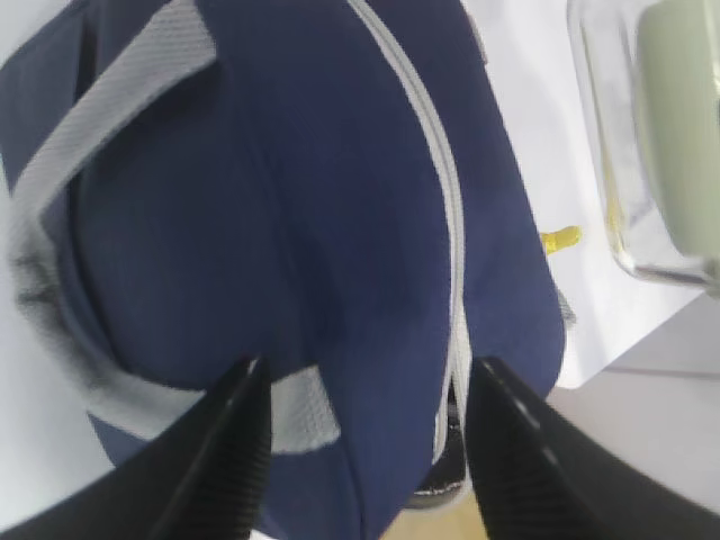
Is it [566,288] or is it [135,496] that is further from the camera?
[566,288]

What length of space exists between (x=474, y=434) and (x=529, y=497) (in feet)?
0.099

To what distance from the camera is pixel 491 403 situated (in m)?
0.101

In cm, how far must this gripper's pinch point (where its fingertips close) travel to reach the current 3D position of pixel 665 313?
67.0

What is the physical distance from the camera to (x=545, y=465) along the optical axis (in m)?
0.078

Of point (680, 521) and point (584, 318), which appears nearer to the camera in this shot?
point (680, 521)

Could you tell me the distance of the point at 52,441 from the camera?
0.310 metres

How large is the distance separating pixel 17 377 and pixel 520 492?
30.2 cm

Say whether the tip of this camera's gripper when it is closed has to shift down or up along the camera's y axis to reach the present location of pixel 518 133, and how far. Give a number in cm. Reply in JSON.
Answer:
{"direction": "up", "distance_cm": 15.1}

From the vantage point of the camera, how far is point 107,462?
325 mm

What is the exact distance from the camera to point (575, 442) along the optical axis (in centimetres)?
8.4

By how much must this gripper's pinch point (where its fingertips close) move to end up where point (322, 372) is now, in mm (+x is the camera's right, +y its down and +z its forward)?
(-11, -8, 4)

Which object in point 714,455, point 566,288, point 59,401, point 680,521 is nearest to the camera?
point 680,521

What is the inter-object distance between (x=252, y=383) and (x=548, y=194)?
51.3cm

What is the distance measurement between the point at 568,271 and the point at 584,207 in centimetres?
7.4

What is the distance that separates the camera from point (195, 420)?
8.9cm

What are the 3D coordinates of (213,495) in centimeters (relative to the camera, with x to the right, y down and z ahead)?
(-2.1, 3.4, 7.9)

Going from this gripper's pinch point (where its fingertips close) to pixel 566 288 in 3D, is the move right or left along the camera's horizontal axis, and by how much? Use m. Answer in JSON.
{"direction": "right", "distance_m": 0.211}

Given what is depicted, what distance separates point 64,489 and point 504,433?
305mm

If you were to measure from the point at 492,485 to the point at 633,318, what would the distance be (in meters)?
0.610

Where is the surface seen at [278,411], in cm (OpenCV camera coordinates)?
(-1.8, 3.6, 12.5)

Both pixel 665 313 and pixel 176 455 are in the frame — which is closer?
pixel 176 455

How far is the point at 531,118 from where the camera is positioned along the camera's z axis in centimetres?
55.4

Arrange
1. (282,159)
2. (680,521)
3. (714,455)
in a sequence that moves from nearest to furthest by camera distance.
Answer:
1. (680,521)
2. (282,159)
3. (714,455)

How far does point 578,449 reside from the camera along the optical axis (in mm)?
82

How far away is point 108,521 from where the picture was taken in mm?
63

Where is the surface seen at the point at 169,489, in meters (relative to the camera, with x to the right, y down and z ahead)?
(-0.024, 0.030, 0.071)
